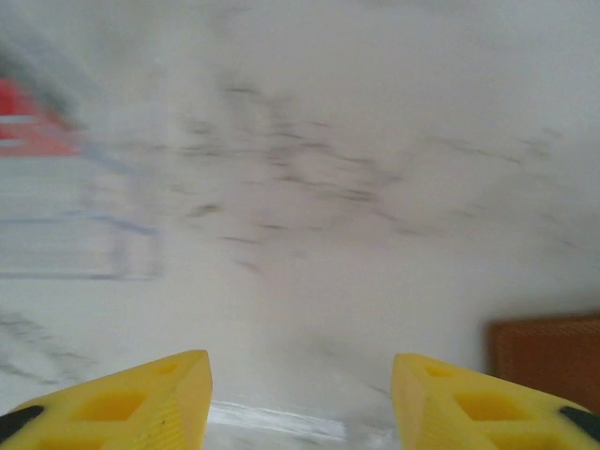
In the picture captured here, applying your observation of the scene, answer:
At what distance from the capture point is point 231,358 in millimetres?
172

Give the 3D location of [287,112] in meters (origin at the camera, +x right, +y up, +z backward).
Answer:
(-0.006, 0.053, -0.167)

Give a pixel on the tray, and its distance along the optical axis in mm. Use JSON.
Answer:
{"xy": [56, 216], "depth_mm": 176}

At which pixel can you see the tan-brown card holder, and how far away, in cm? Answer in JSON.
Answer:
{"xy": [548, 356], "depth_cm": 15.9}

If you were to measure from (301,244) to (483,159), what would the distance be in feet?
0.292

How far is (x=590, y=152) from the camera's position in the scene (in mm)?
159

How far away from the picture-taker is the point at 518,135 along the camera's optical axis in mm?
161

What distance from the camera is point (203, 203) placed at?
0.171m

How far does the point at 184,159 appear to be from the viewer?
0.171 meters

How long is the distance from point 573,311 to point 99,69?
0.796ft

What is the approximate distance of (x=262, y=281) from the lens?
170 millimetres

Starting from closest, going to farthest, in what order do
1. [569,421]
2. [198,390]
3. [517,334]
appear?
[569,421] < [198,390] < [517,334]

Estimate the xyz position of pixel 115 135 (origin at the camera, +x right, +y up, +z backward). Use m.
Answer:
(-0.087, 0.044, -0.173)

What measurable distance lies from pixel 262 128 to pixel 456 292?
0.374 ft

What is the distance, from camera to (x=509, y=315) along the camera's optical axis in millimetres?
163

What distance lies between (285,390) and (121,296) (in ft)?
0.292

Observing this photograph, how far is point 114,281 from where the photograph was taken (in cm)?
17.4

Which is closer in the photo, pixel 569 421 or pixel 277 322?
pixel 569 421
